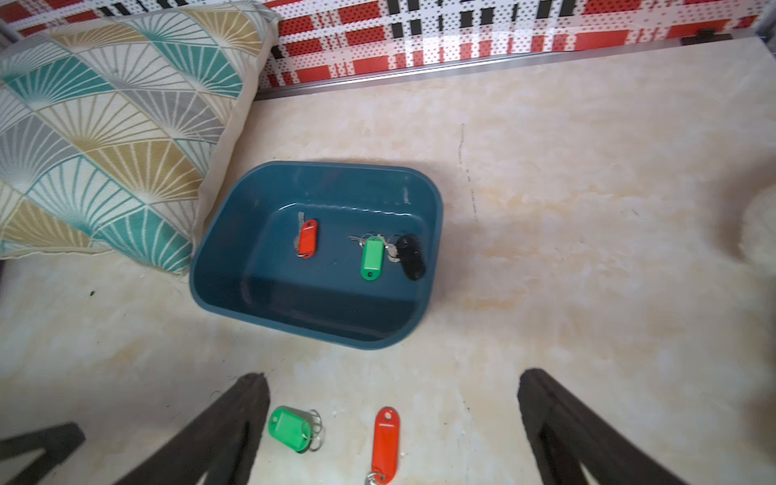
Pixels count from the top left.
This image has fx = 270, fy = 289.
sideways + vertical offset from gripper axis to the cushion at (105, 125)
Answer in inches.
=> It's 11.7 in left and 2.3 in up in the gripper's frame.
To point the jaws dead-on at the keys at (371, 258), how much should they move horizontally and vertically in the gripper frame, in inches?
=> Aligning the claw with the keys at (371, 258) in the gripper's frame takes 0.9 in left and 2.7 in down.
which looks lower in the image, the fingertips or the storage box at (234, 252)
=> The fingertips are lower in the image.
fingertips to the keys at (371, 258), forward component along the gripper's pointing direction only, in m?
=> Approx. 0.201 m.
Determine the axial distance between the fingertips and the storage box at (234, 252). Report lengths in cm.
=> 21.4 cm.
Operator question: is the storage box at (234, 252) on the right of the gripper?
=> no
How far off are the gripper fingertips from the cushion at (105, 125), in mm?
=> approx 383 mm
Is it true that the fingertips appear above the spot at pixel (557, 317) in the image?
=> No.
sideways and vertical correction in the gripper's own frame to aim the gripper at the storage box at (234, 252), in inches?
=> Shift 7.3 in left and 2.7 in down.
